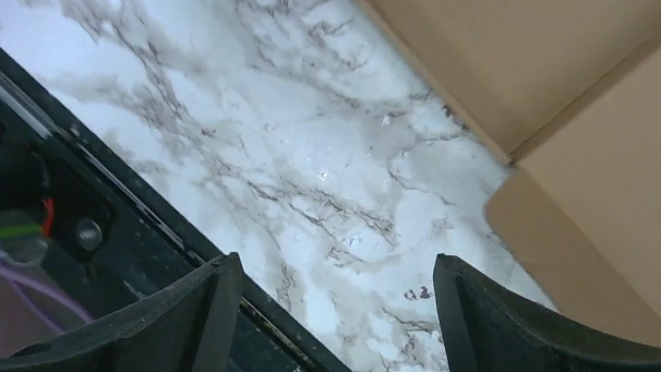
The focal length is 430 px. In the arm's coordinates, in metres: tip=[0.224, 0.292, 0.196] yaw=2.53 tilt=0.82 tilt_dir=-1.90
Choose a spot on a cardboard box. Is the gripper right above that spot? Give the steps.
Cardboard box: pixel (563, 46)
Where the gripper would land: (416, 215)
Offset right in the image: about 0.097 m
Offset up in the image: about 0.112 m
Image right, in the arm's axes = (cos(yaw), sin(yaw)) = (cos(2.53), sin(2.53)) = (-0.819, 0.574)
Image up, in the arm's axes = (-sin(yaw), cos(yaw)) = (-0.574, -0.819)
Move = offset right * image right + offset up * image up = 0.097 * (-0.819, 0.574) + 0.112 * (-0.574, -0.819) = (-0.144, -0.036) m
Target = tip + move = (0.224, 0.292) + (-0.144, -0.036) = (0.080, 0.256) m
Length of the move = sqrt((-0.144)^2 + (-0.036)^2) = 0.148 m
Lined up (within 0.02 m)? 0.148 >= 0.02, so no
